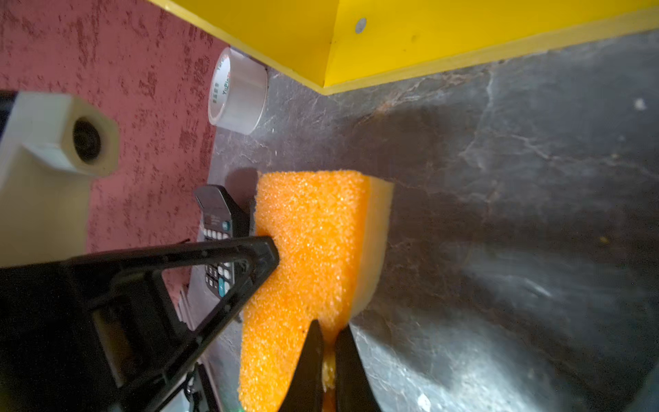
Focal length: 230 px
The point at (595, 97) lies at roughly 8.6 cm from the camera.
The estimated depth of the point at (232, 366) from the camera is 29.3 cm.
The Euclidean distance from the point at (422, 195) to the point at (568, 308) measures 7.1 cm.
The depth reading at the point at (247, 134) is 32.8 cm.
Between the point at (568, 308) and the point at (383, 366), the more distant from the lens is the point at (383, 366).
